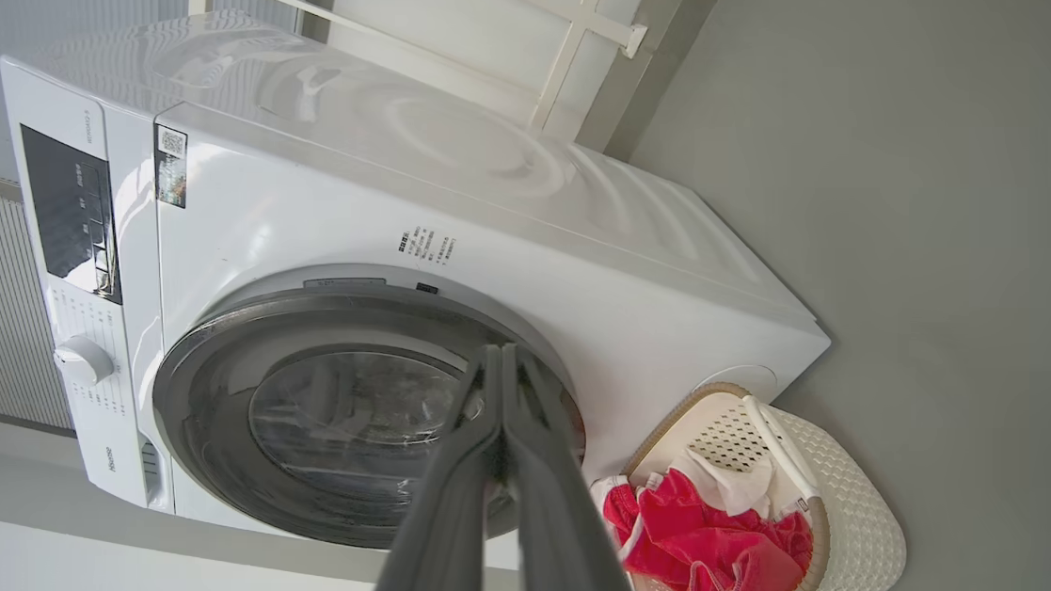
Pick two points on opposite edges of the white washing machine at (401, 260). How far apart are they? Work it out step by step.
Actual size ≈ 85.1 cm
Edges: (52, 327), (702, 203)
Size in the image = √((702 - 52)² + (327 - 203)²) = 662 px
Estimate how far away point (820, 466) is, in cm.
38.4
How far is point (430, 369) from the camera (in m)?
0.502
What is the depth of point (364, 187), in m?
0.384
